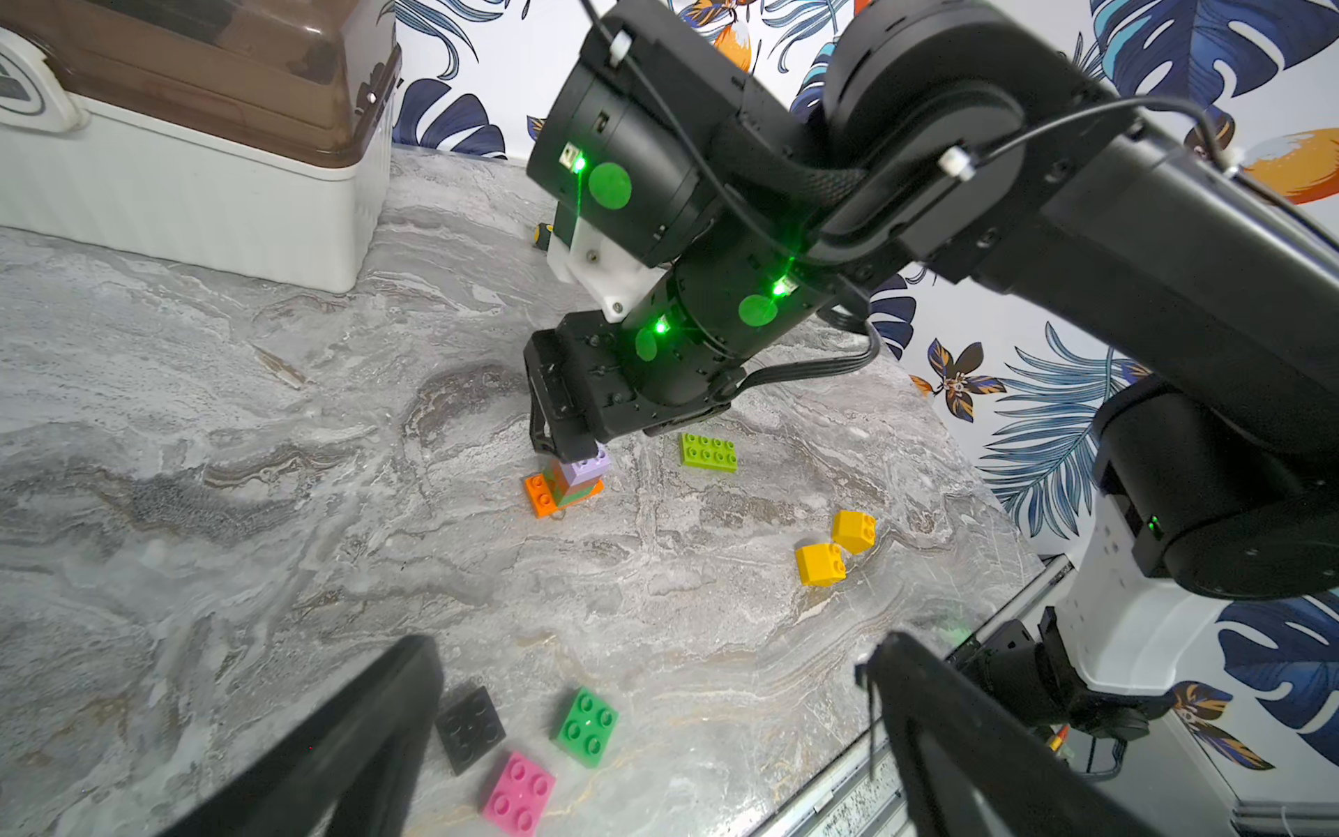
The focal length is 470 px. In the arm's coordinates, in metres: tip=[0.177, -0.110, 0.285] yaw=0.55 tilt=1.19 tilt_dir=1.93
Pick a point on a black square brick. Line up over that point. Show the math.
Black square brick: pixel (471, 728)
Spot straight below the gripper: (479, 752)
Offset right in the image ≈ -0.008 m
Offset up in the image ≈ 0.011 m
Image right, in the arm's axes = (cos(yaw), sin(yaw)) = (cos(0.55), sin(0.55)) = (0.853, 0.523)
Image up, in the arm's axes = (-sin(yaw), cos(yaw)) = (-0.523, 0.853)
Move = offset right × image right + offset up × image up = -0.008 × (0.853, 0.523) + 0.011 × (-0.523, 0.853) = (-0.013, 0.005) m
Target = tip + move = (0.177, -0.110) + (-0.013, 0.005) = (0.164, -0.105) m
Length of the move = √((-0.013)² + 0.005²) = 0.014 m
Already lined up (within 0.02 m)? 0.014 < 0.02, so yes
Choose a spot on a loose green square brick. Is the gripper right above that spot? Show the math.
Loose green square brick: pixel (588, 725)
Spot straight below the gripper: (479, 752)
Offset right in the image ≈ 0.066 m
Offset up in the image ≈ 0.014 m
Image right, in the arm's axes = (cos(yaw), sin(yaw)) = (cos(0.55), sin(0.55)) = (0.853, 0.523)
Image up, in the arm's axes = (-sin(yaw), cos(yaw)) = (-0.523, 0.853)
Move = offset right × image right + offset up × image up = 0.066 × (0.853, 0.523) + 0.014 × (-0.523, 0.853) = (0.049, 0.046) m
Target = tip + move = (0.177, -0.110) + (0.049, 0.046) = (0.226, -0.064) m
Length of the move = √(0.049² + 0.046²) = 0.067 m
Lined up (within 0.02 m)? 0.067 ≥ 0.02, so no
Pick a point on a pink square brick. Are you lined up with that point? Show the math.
Pink square brick: pixel (519, 794)
Spot straight below the gripper: (479, 752)
Offset right in the image ≈ 0.027 m
Offset up in the image ≈ -0.019 m
Image right, in the arm's axes = (cos(yaw), sin(yaw)) = (cos(0.55), sin(0.55)) = (0.853, 0.523)
Image up, in the arm's axes = (-sin(yaw), cos(yaw)) = (-0.523, 0.853)
Move = offset right × image right + offset up × image up = 0.027 × (0.853, 0.523) + (-0.019) × (-0.523, 0.853) = (0.033, -0.002) m
Target = tip + move = (0.177, -0.110) + (0.033, -0.002) = (0.210, -0.112) m
Length of the move = √(0.033² + (-0.002)²) = 0.033 m
Lined up (within 0.02 m)? 0.033 ≥ 0.02, so no
